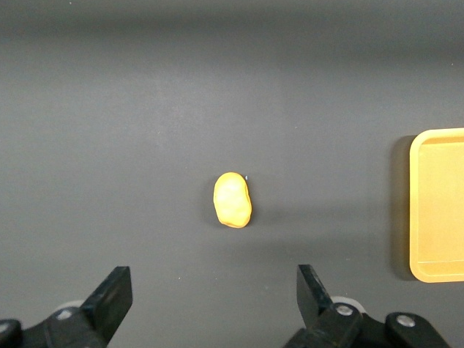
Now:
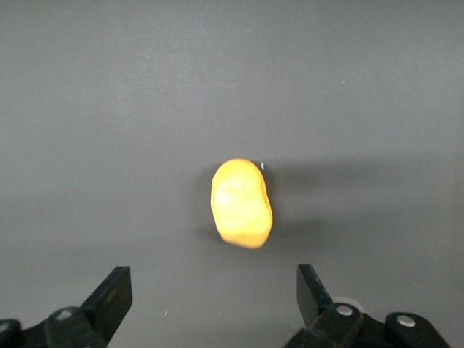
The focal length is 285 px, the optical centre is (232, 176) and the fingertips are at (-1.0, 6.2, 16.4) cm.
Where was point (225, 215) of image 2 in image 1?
[222, 206]
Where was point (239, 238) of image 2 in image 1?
[231, 220]
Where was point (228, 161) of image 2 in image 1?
[225, 173]
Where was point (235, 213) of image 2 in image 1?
[229, 204]
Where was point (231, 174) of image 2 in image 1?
[227, 181]
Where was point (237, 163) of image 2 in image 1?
[230, 174]
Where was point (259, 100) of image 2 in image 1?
[245, 137]
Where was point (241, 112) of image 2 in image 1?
[234, 144]
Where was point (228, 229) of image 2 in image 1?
[224, 215]
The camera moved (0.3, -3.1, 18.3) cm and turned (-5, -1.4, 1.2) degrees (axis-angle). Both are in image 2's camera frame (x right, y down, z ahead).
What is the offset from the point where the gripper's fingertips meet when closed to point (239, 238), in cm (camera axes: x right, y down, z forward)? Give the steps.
In image 1: (231, 220)
Lens distortion: small
Corrected for the turn = (231, 220) rotated by (5, 1.4, -1.2) degrees = (239, 195)
Shift in y = 195 - 238 = -43 px
Pixels from centre = 195 - 176 = 19 px
Depth = (focal length * move down - pixels from centre * move ahead) / shift = (285 * (-3.1) - 19 * 18.3) / (-43) = (-883.5 - 347.7) / (-43) = -1231.2 / (-43) = 28.6 cm
Right of the camera = (x - centre x) * depth / focal length = (239 - 232) * 28.6 / 285 = 0.7 cm
Down from the camera = (y - centre y) * depth / focal length = (238 - 176) * 28.6 / 285 = 6.2 cm
From the fingertips = (right, down, depth) - fingertips = (0.7, 6.2, 28.6) - (-1.0, 6.2, 16.4) = (1.7, 0.0, 12.2) cm
Would the fingertips close on that exact spot? no
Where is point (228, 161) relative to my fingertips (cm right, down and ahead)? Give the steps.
In image 1: (225, 173)
Lens distortion: small
Corrected for the turn = (225, 173) rotated by (5, 1.4, -1.2) degrees = (232, 148)
Shift in y = 148 - 161 = -13 px
Pixels from centre = 148 - 176 = -28 px
Depth = (focal length * move down - pixels from centre * move ahead) / shift = (285 * (-3.1) - (-28) * 18.3) / (-13) = (-883.5 - (-512.4)) / (-13) = -371.1 / (-13) = 28.5 cm
Right of the camera = (x - centre x) * depth / focal length = (228 - 232) * 28.5 / 285 = -0.4 cm
Down from the camera = (y - centre y) * depth / focal length = (161 - 176) * 28.5 / 285 = -1.5 cm
From the fingertips = (right, down, depth) - fingertips = (-0.4, -1.5, 28.5) - (-1.0, 6.2, 16.4) = (0.6, -7.7, 12.1) cm
Would the fingertips close on that exact spot? no
